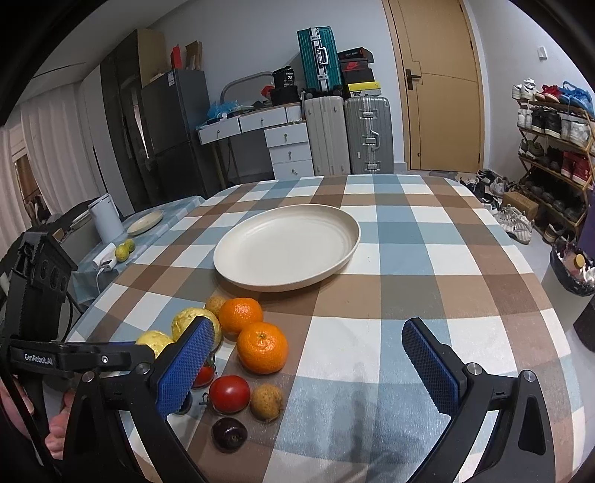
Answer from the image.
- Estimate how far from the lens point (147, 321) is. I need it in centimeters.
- 24.2 centimeters
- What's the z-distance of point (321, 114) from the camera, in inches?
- 66.7 inches
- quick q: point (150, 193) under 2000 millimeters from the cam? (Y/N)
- N
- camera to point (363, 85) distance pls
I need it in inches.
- 59.6 inches
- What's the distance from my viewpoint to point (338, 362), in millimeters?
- 177 millimeters
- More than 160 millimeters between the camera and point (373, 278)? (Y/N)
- Y
